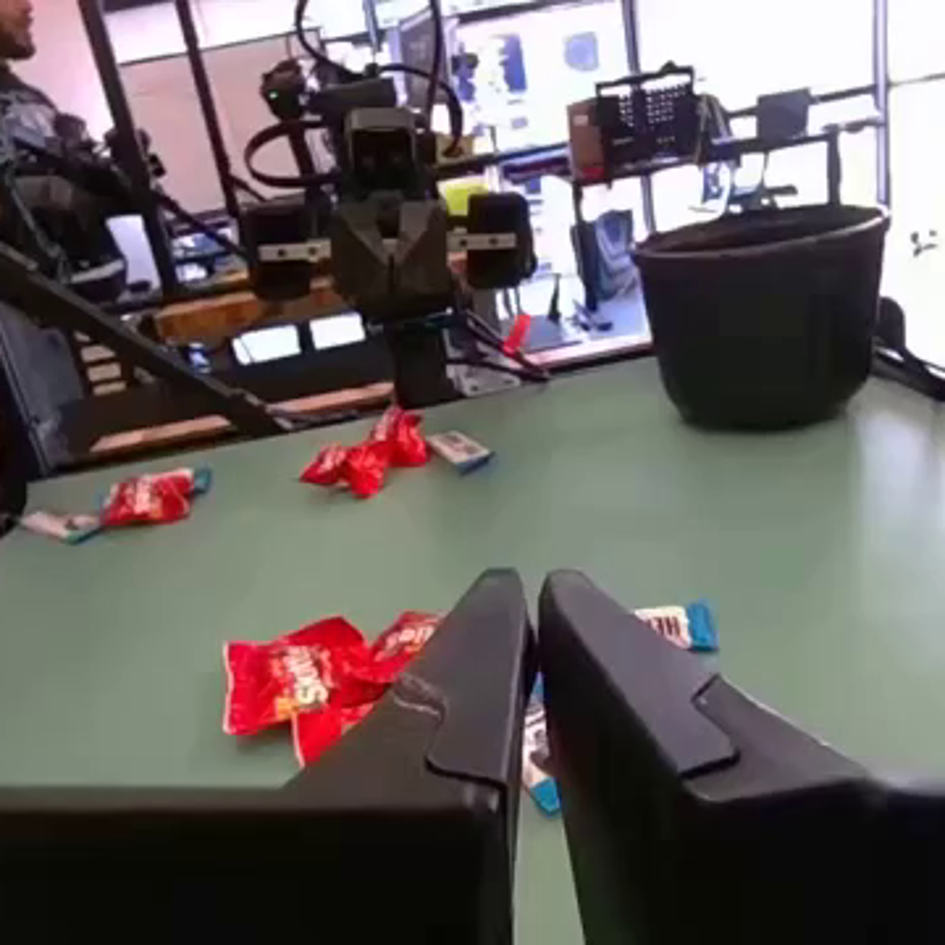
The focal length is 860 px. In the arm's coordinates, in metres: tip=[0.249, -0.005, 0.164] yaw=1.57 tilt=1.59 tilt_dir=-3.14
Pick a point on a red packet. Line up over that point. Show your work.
Red packet: at (295, 673)
Going straight down, the gripper lands: below the image
Offset right in the image ≈ -0.122 m
Offset up in the image ≈ 0.256 m
Image right, in the arm's axes = (cos(yaw), sin(yaw)) = (cos(1.57), sin(1.57)) = (0.001, 1.000)
Image up, in the arm's axes = (-sin(yaw), cos(yaw)) = (-1.000, 0.001)
Move = offset right × image right + offset up × image up = -0.122 × (0.001, 1.000) + 0.256 × (-1.000, 0.001) = (-0.256, -0.122) m
Goal = tip + move = (0.249, -0.005) + (-0.256, -0.122) = (-0.007, -0.127) m
Distance to move = √((-0.256)² + (-0.122)²) = 0.284 m
Lined up before the move (within 0.02 m)? 0.284 ≥ 0.02, so no
